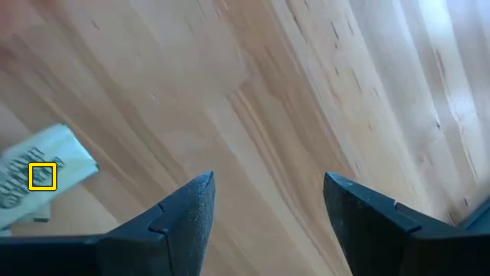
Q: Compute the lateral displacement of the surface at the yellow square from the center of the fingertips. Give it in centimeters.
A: Best guess: 12.4 cm to the left.
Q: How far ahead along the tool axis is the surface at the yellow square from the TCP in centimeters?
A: 2.4 cm along the approach axis.
